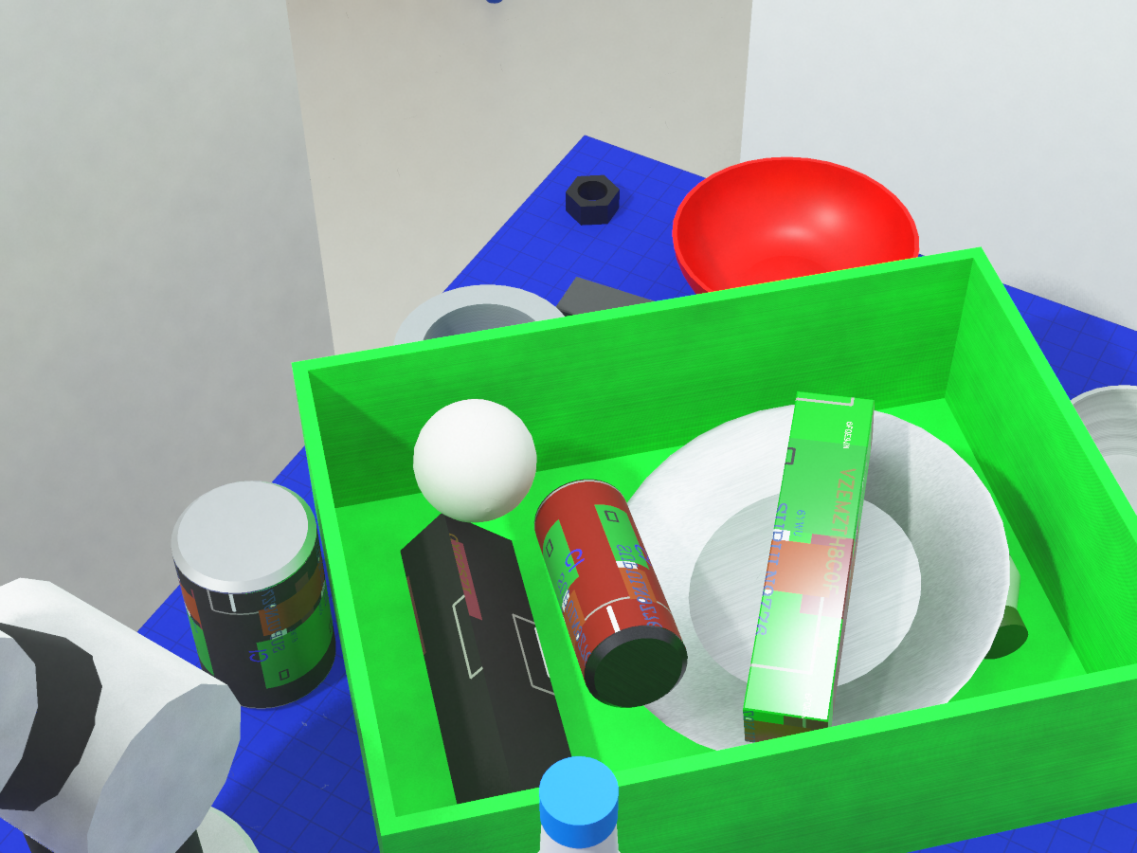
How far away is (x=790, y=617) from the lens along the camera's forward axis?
0.94 metres

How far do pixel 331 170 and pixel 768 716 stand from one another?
1869 millimetres

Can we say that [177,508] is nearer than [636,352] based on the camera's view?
No

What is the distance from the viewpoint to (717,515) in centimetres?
105.5

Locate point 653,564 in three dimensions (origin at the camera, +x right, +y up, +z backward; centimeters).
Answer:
(4.7, -7.7, -104.0)

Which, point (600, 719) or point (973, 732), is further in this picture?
point (600, 719)

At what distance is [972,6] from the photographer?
57.91 inches

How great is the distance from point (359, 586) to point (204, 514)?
0.13 m

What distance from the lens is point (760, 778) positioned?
857mm

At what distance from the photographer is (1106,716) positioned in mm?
890

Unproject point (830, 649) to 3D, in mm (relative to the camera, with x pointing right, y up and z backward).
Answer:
(130, -111, -928)

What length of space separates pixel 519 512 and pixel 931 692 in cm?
27.3

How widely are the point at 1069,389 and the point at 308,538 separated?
0.50m

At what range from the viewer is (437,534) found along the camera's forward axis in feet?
3.32

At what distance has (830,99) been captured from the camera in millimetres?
1605

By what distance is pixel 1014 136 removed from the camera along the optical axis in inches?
60.32

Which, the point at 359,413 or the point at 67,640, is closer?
the point at 67,640
